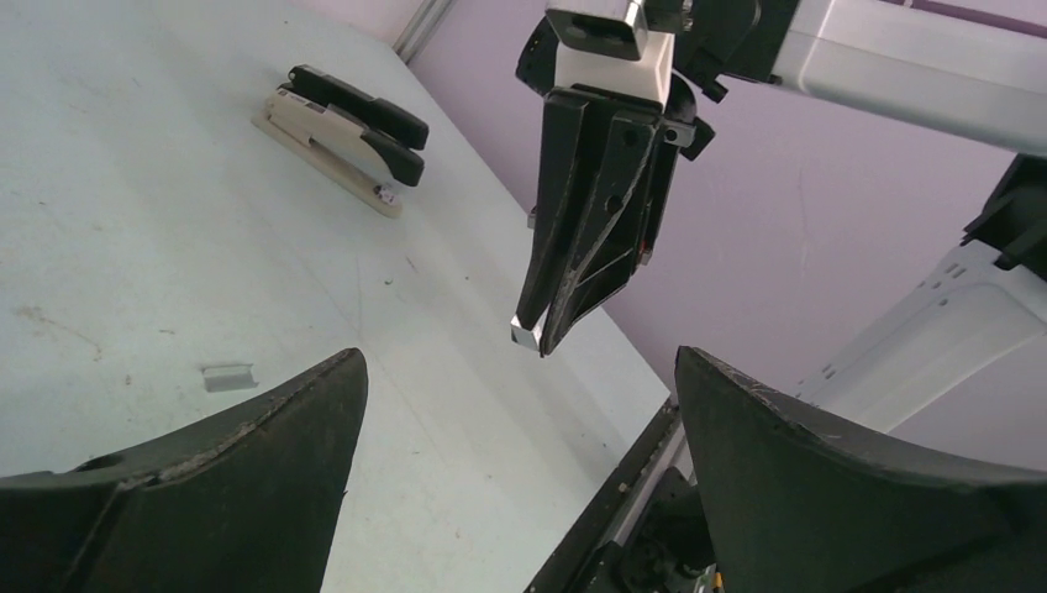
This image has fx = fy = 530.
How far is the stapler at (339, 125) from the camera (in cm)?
46.0
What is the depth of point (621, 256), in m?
0.29
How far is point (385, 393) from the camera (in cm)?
37.2
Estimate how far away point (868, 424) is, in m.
0.37
